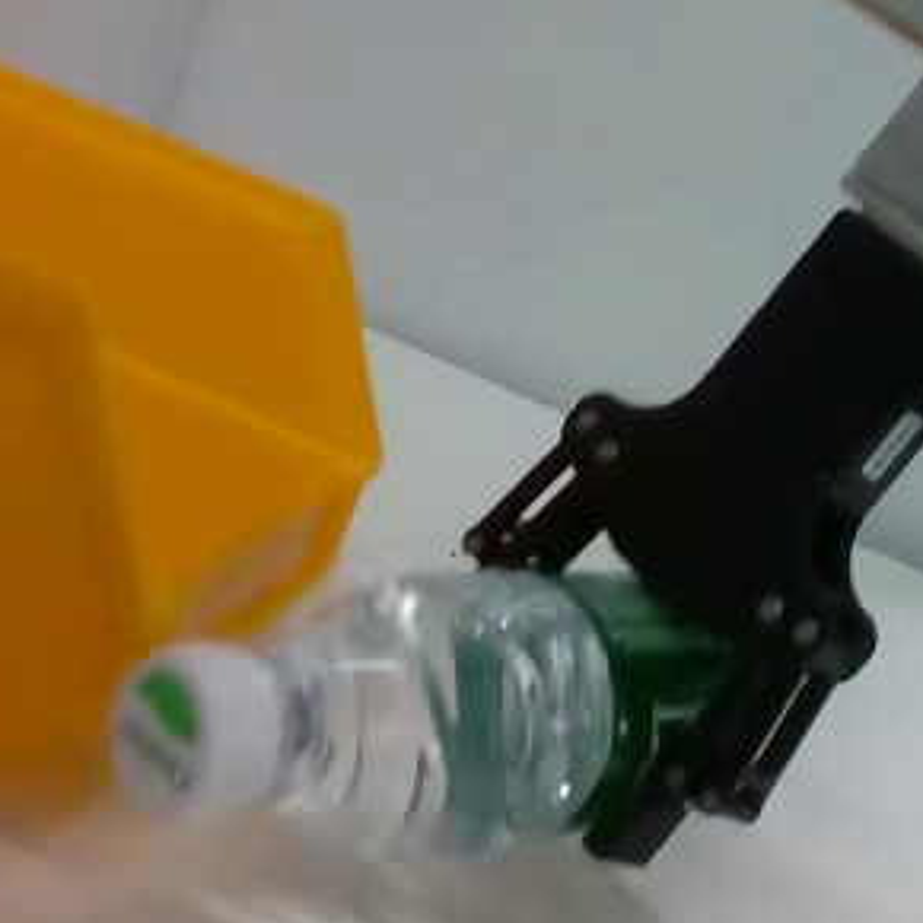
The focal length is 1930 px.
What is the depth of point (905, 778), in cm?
61.1
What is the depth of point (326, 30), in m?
0.835
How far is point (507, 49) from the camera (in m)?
0.820
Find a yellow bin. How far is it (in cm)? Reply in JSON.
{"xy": [81, 326], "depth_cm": 39.0}
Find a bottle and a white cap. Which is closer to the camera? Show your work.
Bottle: at (456, 714), depth ≈ 39.1 cm
White cap: at (195, 733), depth ≈ 35.5 cm
Compare the depths: 35.5 < 39.1
Closer to the camera: white cap
